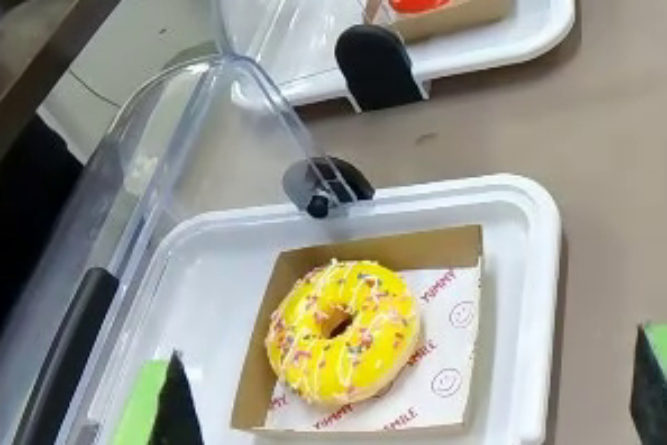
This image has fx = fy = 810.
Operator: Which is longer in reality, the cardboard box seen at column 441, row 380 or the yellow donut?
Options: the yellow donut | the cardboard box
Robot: the cardboard box
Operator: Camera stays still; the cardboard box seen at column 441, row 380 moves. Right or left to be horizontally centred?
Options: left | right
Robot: left
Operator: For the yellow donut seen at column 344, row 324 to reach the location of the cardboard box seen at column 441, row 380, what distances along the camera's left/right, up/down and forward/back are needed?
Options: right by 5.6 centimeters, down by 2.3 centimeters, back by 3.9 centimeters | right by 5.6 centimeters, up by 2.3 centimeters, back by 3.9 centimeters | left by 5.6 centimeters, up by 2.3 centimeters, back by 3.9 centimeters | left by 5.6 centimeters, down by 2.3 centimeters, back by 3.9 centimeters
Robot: right by 5.6 centimeters, down by 2.3 centimeters, back by 3.9 centimeters
